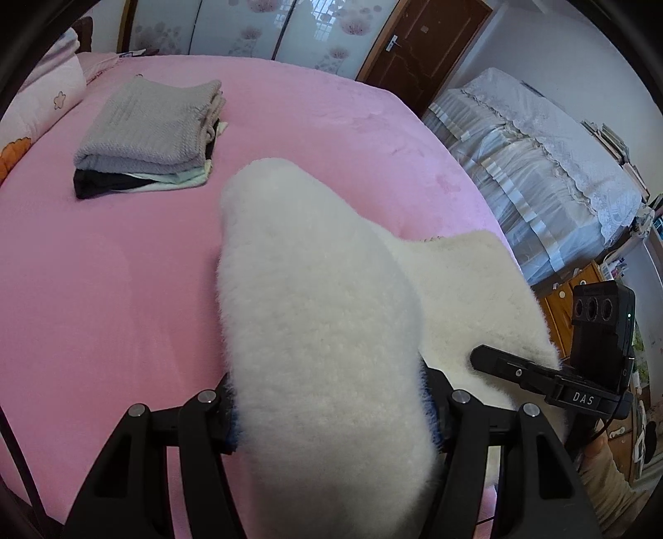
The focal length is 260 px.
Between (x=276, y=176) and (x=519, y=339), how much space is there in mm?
214

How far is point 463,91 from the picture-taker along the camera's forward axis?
1324 millimetres

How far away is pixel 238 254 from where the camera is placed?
112 millimetres

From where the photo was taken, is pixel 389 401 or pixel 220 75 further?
pixel 220 75

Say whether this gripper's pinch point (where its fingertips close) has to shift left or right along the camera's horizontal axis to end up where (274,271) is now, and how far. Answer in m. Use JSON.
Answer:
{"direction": "left", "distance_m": 0.021}

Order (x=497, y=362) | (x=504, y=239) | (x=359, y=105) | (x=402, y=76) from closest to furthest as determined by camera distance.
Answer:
(x=497, y=362) < (x=504, y=239) < (x=359, y=105) < (x=402, y=76)

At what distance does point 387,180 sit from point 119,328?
581 mm

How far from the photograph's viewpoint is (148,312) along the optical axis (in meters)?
0.237

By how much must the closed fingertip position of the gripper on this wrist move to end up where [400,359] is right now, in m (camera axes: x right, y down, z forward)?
(0.026, -0.006, -0.043)

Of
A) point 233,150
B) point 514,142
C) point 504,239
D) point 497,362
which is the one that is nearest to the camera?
point 497,362

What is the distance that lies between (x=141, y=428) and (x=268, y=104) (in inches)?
31.61

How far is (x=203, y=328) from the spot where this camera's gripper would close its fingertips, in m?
0.188

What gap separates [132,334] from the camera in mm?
216

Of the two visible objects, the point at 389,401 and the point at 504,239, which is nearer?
the point at 389,401

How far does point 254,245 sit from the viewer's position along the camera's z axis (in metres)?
0.110

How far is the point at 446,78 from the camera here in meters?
2.010

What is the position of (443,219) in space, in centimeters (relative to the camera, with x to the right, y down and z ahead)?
(26.9, -14.7, 54.9)

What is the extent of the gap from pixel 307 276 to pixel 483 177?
148.4 cm

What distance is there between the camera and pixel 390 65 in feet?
6.357

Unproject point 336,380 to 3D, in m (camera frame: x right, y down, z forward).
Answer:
(0.002, 0.029, 0.071)

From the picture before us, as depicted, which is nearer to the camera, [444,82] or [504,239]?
[504,239]

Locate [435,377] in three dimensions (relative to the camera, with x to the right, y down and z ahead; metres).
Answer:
(0.044, 0.040, 0.095)

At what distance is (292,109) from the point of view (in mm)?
628

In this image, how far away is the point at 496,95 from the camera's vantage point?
1123 mm

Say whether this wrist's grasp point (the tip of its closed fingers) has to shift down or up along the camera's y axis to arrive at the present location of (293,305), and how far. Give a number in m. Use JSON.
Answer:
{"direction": "up", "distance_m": 0.027}

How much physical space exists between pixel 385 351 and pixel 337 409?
0.095 feet

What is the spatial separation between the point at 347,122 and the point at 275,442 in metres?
0.840
